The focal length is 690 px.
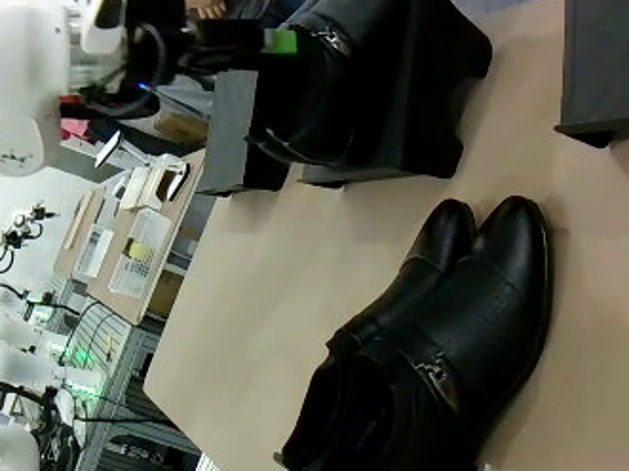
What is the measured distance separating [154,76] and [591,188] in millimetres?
400

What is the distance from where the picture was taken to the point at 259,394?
2.702 ft

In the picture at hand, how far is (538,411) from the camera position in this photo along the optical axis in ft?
1.478

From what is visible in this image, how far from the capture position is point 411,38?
64.4 centimetres

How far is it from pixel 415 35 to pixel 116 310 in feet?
6.345

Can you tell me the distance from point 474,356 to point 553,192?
0.522ft

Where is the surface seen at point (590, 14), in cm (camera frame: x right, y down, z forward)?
(19.6, -16.0, 44.8)

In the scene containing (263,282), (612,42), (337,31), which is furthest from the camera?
(263,282)

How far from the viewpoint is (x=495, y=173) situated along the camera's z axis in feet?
1.994

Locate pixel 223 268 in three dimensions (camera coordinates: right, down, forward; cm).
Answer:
(-14.8, 5.3, 111.5)

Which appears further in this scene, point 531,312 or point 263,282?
point 263,282

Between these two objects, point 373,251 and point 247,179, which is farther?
point 247,179

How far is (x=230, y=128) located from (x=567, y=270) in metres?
0.721

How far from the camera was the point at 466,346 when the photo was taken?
1.515 ft

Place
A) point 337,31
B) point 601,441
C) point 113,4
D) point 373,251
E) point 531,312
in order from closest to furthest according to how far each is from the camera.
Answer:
point 601,441 < point 531,312 < point 113,4 < point 337,31 < point 373,251

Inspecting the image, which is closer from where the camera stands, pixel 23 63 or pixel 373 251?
pixel 23 63

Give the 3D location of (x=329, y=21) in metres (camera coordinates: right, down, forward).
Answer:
(0.017, -0.214, 0.668)

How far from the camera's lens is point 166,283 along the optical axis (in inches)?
85.28

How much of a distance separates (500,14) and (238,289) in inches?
21.76

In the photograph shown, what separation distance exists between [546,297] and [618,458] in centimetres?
13.5

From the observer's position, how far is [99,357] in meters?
2.311

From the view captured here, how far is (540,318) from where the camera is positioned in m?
0.473

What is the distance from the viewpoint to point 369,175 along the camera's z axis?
28.48 inches
